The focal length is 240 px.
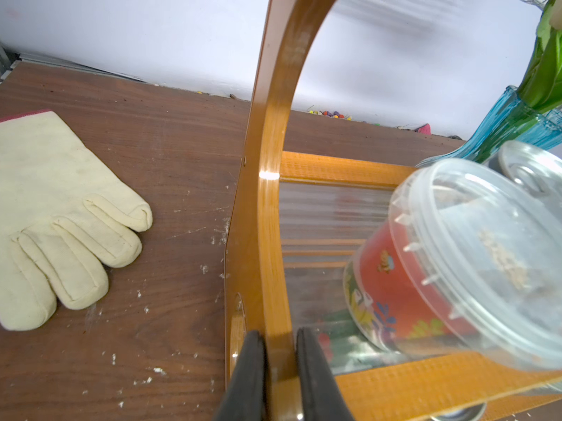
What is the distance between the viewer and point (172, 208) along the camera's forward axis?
0.29 metres

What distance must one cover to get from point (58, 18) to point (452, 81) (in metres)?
0.74

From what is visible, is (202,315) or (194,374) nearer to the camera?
(194,374)

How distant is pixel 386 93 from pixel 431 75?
95 mm

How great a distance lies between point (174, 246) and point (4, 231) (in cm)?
14.8

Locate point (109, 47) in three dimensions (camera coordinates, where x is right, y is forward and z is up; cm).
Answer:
(-28.1, 37.7, 24.9)

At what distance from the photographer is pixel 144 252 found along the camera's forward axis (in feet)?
0.84

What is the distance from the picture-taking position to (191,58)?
0.41 meters

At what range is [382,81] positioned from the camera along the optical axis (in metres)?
0.51

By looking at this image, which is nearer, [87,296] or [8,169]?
[87,296]

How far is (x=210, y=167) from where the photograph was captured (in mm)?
345

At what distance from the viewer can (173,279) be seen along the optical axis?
250 millimetres

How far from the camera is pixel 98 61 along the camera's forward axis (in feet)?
1.27

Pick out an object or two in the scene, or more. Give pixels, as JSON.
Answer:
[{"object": "clear cup", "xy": [483, 262]}]

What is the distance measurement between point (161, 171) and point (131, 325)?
18.1 cm

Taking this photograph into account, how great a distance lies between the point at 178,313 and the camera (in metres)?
0.24

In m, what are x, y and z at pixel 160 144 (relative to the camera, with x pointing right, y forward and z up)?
(-0.177, 0.341, 0.091)
